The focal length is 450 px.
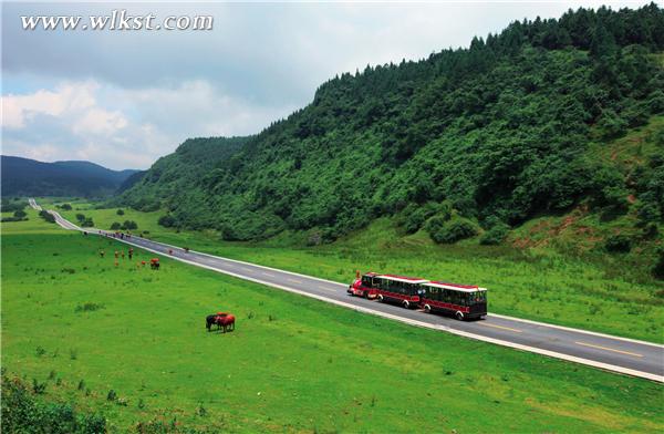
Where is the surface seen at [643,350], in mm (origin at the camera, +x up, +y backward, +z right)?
(-8656, -29219, 20220)

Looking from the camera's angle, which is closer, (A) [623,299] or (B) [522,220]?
(A) [623,299]

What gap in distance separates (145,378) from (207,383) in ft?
11.4

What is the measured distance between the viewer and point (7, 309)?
41375mm

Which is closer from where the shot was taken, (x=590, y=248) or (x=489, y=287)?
(x=489, y=287)

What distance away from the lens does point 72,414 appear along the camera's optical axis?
16.3 meters

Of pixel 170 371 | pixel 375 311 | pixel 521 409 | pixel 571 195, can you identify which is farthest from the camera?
pixel 571 195

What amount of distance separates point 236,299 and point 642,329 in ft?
117

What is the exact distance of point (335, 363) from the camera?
27.2 metres

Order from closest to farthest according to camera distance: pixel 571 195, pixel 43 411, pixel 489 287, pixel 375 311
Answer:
pixel 43 411 → pixel 375 311 → pixel 489 287 → pixel 571 195

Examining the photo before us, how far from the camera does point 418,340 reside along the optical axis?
106ft

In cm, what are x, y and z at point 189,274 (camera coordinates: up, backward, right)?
(-828, -6538, -2065)

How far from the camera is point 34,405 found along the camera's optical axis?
55.8 feet

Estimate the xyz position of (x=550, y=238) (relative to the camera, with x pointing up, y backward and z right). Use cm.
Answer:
(-323, -6744, 3274)

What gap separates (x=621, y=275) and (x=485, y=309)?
24.1m

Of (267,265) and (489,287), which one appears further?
(267,265)

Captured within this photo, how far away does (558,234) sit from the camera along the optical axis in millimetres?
67625

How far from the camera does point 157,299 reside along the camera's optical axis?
151 feet

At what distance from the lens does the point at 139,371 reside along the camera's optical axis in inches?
989

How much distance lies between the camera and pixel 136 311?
40.6 metres

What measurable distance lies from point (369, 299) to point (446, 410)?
89.2 feet

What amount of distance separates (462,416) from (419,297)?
23.3 metres

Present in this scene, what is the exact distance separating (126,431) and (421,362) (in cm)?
1702
